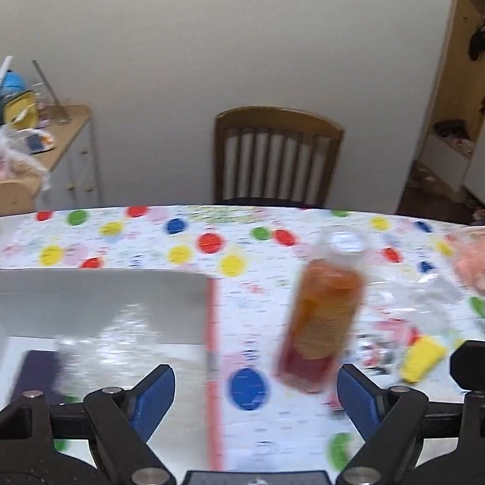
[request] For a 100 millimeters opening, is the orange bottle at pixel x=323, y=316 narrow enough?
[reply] Yes.
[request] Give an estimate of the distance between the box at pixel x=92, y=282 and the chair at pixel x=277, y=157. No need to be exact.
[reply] Roughly 1040 millimeters.
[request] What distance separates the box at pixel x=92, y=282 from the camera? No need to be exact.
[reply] Roughly 343 millimeters.
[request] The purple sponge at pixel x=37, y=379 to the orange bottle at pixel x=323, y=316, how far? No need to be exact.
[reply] Roughly 293 millimeters.
